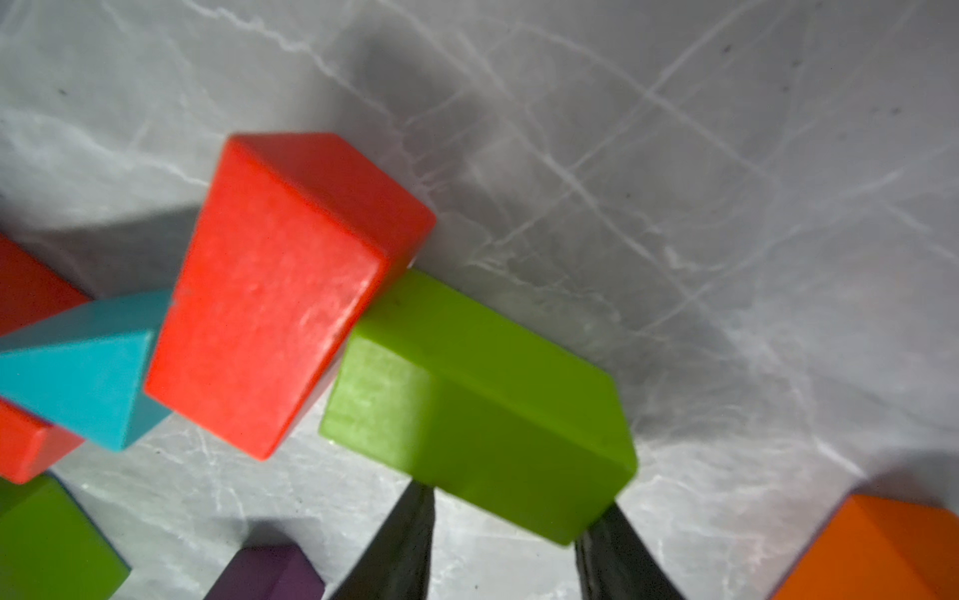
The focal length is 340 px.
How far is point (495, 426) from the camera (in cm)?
6.7
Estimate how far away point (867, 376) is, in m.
0.087
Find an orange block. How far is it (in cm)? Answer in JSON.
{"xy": [884, 551], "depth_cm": 8.9}
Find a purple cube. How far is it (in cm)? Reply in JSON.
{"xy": [267, 571], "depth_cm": 13.3}
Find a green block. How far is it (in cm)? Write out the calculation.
Position in the image: (464, 401)
Edges: (347, 342), (631, 477)
Apparent size = sqrt((631 - 347)^2 + (477 - 342)^2) = 314 px
True size ≈ 6.1 cm
Distance = focal length * true size / apparent size = 340 * 6.1 / 314 = 6.6 cm
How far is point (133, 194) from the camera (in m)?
0.088
